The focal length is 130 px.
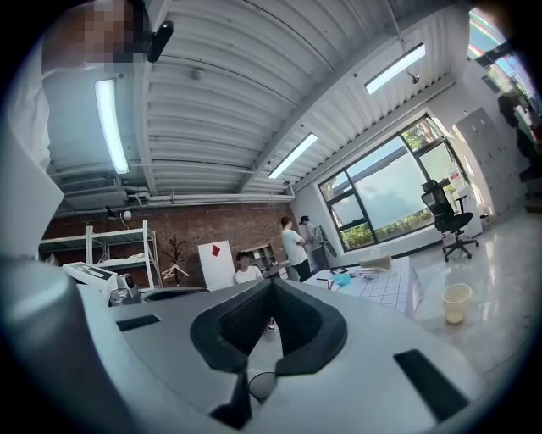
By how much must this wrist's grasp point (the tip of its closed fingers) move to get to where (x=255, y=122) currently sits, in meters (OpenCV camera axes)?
(-0.223, -1.439, 1.514)

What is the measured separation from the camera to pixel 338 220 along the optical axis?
342.2 centimetres

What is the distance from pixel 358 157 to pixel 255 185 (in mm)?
2788

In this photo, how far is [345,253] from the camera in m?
3.056

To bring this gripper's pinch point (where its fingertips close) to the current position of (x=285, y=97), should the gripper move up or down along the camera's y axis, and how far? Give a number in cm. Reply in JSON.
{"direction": "up", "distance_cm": 164.1}

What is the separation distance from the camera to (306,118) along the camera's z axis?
151.2 centimetres

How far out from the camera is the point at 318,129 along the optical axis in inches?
79.25

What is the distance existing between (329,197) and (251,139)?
2732 mm

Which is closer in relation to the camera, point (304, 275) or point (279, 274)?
point (304, 275)

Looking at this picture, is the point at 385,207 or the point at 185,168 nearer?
the point at 185,168

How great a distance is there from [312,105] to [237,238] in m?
2.844

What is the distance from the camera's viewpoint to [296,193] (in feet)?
13.635

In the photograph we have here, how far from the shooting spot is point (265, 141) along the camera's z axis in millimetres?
2049

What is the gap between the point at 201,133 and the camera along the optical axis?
4.897 ft

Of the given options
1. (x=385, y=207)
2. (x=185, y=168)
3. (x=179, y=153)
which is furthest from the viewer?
(x=385, y=207)

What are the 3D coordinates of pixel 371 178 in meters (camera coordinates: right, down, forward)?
(2.462, -0.959, 2.619)

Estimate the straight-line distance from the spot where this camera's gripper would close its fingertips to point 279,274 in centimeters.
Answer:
285.9

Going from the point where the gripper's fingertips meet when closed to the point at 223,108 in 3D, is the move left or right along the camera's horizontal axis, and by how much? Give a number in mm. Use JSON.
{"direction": "left", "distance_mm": 592}

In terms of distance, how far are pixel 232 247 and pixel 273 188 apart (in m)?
2.146

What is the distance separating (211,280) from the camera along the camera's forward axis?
5.785 feet

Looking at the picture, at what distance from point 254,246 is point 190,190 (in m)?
1.989

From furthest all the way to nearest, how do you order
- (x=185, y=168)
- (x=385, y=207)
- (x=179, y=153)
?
(x=385, y=207) → (x=185, y=168) → (x=179, y=153)

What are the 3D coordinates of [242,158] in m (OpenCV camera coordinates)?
(-0.538, -1.107, 2.279)

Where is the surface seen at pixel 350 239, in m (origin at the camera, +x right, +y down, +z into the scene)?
(2.166, 0.604, 3.176)

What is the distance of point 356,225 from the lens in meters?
3.014

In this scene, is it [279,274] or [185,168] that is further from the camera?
[279,274]

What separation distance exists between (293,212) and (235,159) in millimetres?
2683
